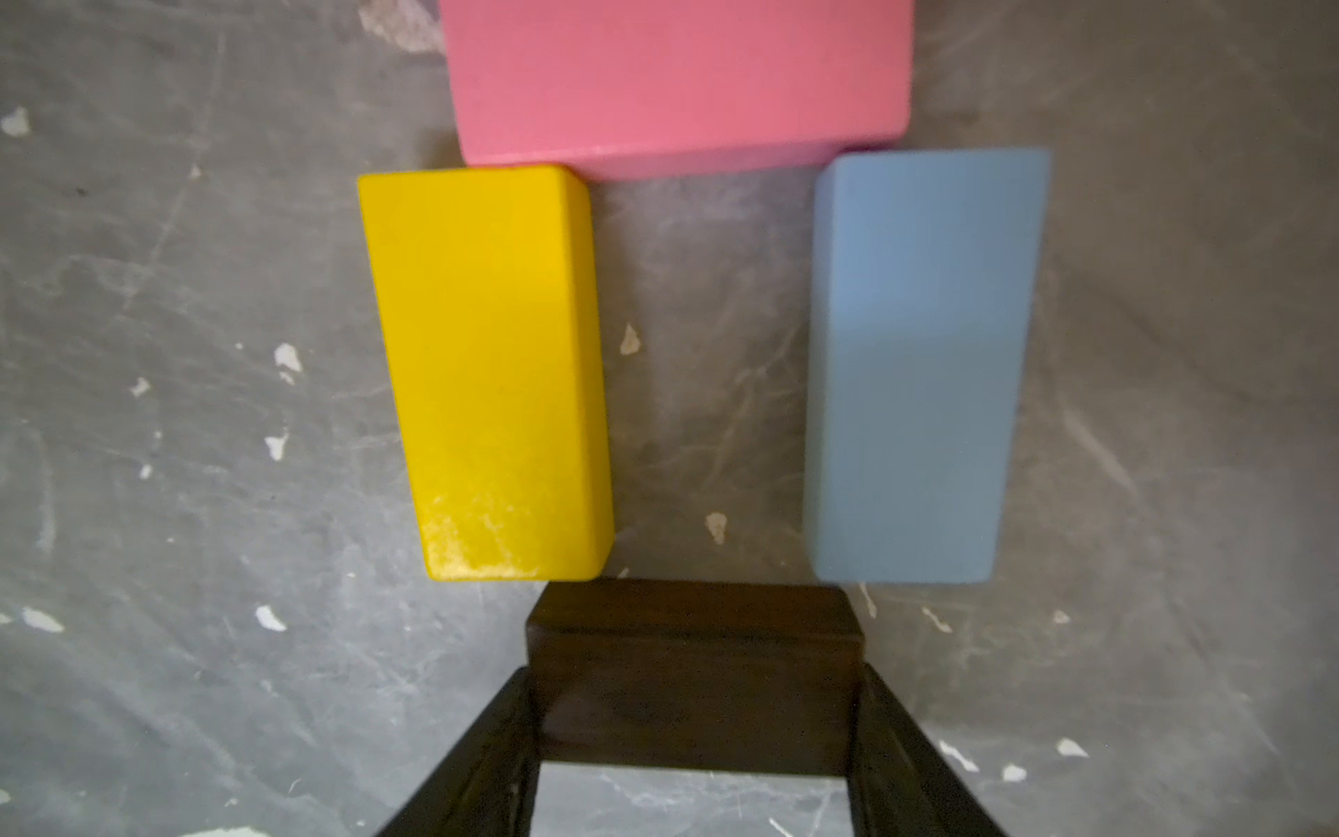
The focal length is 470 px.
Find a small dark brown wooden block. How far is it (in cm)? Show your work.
Location: (690, 675)
Edges: (530, 668), (859, 682)
Size in pixels = sqrt((859 - 530)^2 + (682 - 668)^2) = 329 px
Real size: about 5.7 cm
Distance from the camera = focal length * real size / size in pixels = 470 * 5.7 / 329 = 8.1 cm
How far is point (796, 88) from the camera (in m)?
0.06
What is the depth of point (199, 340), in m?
0.09
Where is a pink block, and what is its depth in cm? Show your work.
Location: (616, 88)
Edges: (452, 89), (909, 89)
Size in pixels = 909 - 452 = 457 px
Real size: about 6.1 cm
Distance from the camera = focal length * real size / size in pixels = 470 * 6.1 / 457 = 6.3 cm
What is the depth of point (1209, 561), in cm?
9.0
